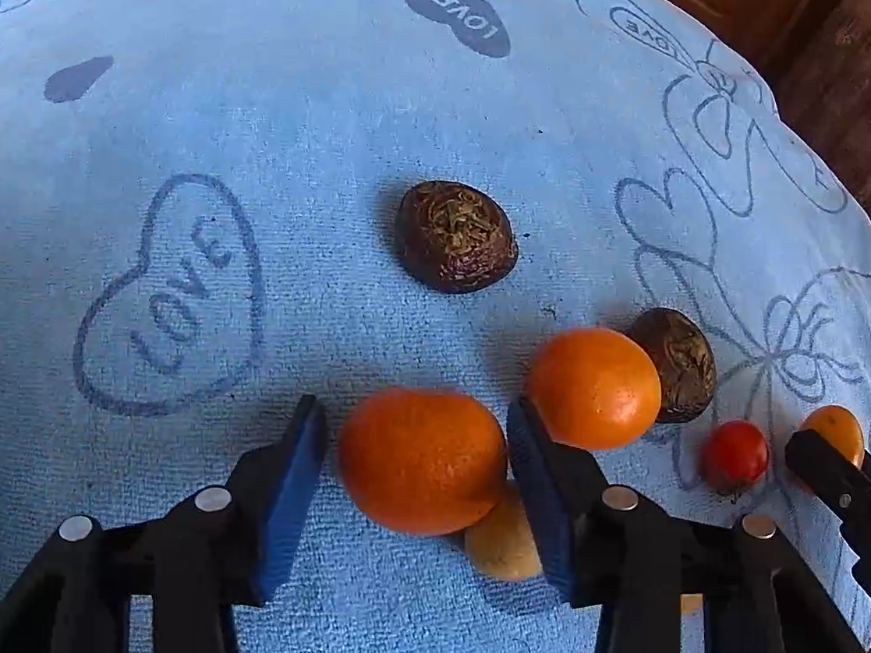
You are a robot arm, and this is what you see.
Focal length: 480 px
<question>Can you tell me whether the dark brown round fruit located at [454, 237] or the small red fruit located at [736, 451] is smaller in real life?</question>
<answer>small red fruit</answer>
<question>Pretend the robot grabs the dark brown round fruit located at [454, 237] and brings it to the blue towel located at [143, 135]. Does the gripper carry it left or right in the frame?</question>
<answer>left</answer>
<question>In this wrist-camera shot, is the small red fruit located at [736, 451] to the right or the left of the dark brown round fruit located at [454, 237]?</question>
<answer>right</answer>
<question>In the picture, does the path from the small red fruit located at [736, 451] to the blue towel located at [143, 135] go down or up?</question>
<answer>up</answer>
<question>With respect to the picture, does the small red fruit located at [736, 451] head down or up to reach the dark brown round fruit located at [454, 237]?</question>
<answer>up</answer>
